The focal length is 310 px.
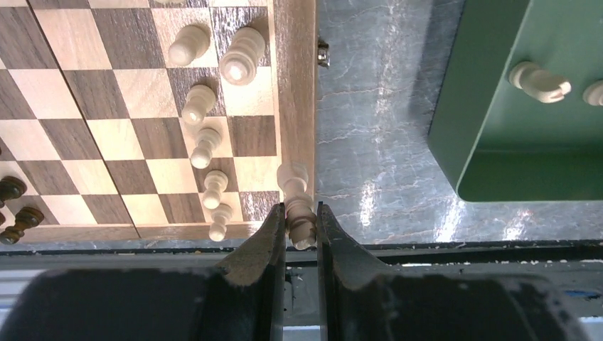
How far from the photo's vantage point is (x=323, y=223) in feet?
0.365

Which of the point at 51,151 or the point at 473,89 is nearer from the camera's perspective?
the point at 473,89

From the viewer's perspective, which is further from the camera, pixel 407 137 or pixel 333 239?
pixel 407 137

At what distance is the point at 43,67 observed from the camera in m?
0.170

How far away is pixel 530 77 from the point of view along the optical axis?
0.621 ft

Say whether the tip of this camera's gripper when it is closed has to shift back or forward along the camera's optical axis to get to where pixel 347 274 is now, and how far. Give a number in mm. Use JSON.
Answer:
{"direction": "back", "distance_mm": 83}

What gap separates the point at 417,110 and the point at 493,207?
135 mm

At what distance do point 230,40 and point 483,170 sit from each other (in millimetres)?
191

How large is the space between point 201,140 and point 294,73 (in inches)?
2.76

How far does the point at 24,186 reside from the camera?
0.219 m

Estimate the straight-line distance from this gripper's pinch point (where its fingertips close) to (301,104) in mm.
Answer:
73

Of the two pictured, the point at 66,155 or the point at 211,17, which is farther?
the point at 66,155

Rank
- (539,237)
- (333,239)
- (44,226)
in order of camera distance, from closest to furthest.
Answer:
(333,239) → (44,226) → (539,237)

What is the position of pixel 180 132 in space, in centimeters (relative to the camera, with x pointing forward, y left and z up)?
(19.8, 8.1, 2.5)

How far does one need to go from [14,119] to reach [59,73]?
0.162ft

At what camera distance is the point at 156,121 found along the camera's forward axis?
19.2cm

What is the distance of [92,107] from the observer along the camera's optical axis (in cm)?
18.5

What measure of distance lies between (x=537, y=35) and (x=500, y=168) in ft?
0.294

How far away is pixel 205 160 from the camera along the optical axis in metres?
0.180

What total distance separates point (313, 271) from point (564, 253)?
0.274 metres

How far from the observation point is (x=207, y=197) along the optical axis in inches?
7.91

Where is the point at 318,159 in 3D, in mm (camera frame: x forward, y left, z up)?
(244, -10, 9)

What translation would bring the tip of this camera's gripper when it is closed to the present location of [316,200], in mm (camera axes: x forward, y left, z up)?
(120, -10, -7)

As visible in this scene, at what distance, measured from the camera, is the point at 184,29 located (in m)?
0.158

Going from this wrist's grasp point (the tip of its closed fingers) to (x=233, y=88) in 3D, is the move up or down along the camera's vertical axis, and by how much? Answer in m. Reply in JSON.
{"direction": "up", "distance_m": 0.068}

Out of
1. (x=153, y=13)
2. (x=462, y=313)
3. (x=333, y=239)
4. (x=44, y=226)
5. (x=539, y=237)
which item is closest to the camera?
(x=462, y=313)

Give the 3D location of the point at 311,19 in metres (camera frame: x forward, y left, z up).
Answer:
(0.162, -0.002, 0.080)
